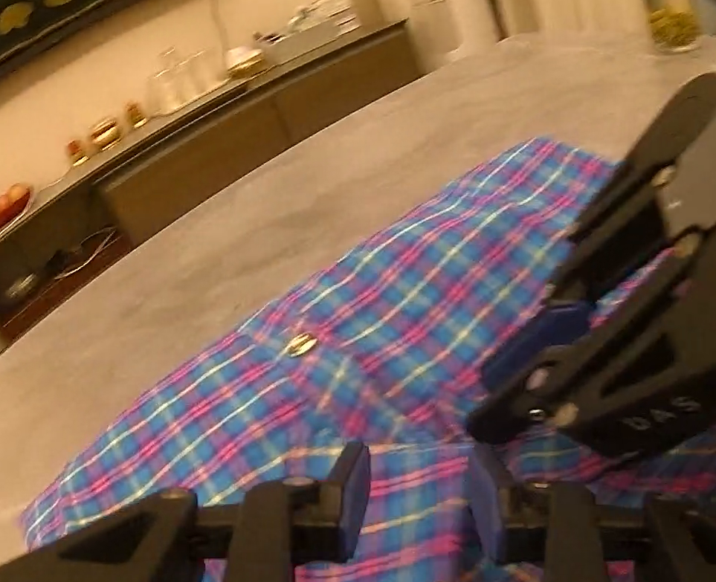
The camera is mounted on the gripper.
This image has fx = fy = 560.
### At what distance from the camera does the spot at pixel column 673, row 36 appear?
0.51 m

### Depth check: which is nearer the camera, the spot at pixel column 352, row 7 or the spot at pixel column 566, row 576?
the spot at pixel column 566, row 576

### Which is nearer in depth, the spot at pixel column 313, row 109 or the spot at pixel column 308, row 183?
the spot at pixel column 308, row 183

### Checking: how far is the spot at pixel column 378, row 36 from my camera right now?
1.83 m

